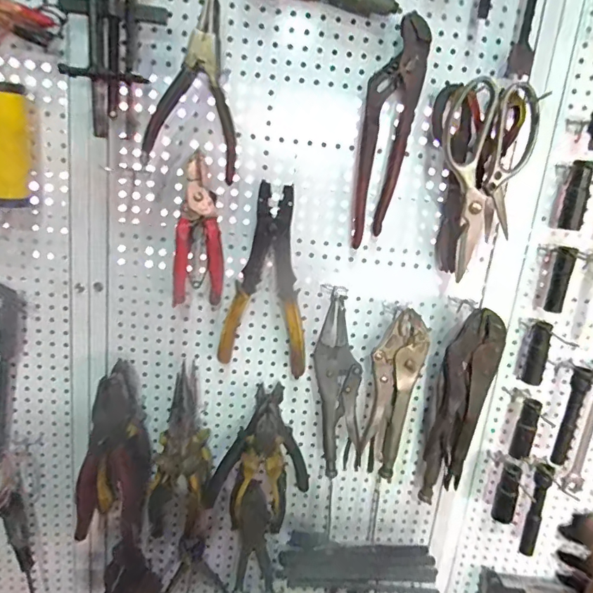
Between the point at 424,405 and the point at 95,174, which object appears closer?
the point at 95,174

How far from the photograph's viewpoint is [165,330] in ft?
1.92

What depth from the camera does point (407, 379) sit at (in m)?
0.54

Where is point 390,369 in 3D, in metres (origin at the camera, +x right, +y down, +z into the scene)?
(0.110, 0.084, 0.537)

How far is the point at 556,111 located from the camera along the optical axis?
20.20 inches

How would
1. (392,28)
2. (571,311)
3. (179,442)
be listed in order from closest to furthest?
(392,28) → (179,442) → (571,311)

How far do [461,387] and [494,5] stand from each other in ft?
1.38

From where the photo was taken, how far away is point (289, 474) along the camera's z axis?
2.090 ft

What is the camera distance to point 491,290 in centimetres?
57.6

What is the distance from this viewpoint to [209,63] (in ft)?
1.39

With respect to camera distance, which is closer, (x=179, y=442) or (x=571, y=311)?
(x=179, y=442)

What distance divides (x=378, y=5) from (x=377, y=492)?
60.9cm

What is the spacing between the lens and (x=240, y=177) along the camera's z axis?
1.736 ft

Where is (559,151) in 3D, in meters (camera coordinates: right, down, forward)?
(0.307, -0.169, 0.526)

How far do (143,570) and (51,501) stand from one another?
0.16 meters

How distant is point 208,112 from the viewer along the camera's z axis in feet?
1.62

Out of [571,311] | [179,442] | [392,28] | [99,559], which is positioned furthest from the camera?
[99,559]

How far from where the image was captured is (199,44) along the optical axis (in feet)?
1.38

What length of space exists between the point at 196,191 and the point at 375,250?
21.9 centimetres

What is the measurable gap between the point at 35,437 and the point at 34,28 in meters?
0.49

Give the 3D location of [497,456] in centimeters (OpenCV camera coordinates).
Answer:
(27.9, 22.0, 64.2)

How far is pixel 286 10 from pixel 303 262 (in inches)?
10.79

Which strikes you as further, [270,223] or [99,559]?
[99,559]
